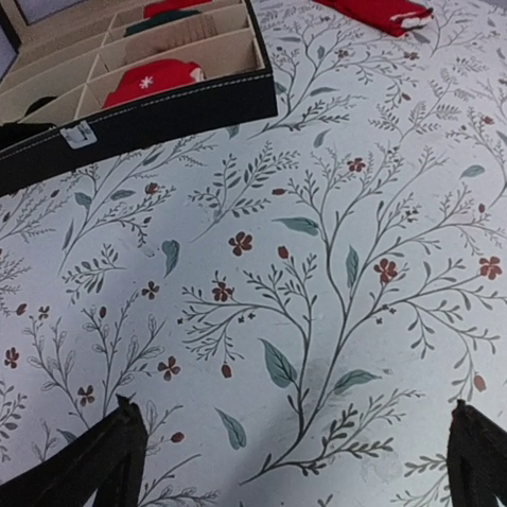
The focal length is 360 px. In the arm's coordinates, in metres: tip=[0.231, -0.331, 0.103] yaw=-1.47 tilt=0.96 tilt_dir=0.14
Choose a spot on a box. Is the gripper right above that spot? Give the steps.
Box: pixel (92, 53)
Spot straight below the gripper: (304, 433)
Error right in the image ~ -0.213 m
Error up in the image ~ 0.325 m
Image right, in the arm's axes = (cos(yaw), sin(yaw)) = (cos(-1.47), sin(-1.47)) = (0.101, -0.995)
Image up, in the arm's axes = (-sin(yaw), cos(yaw)) = (0.995, 0.101)
Move = error right * image right + error up * image up = -0.213 * (0.101, -0.995) + 0.325 * (0.995, 0.101) = (0.302, 0.245) m
New position = tip + move = (0.231, -0.331) + (0.302, 0.245) = (0.533, -0.086) m
Distance to move = sqrt(0.302**2 + 0.245**2) = 0.389 m
Lined up (within 0.02 m)? 0.389 >= 0.02, so no
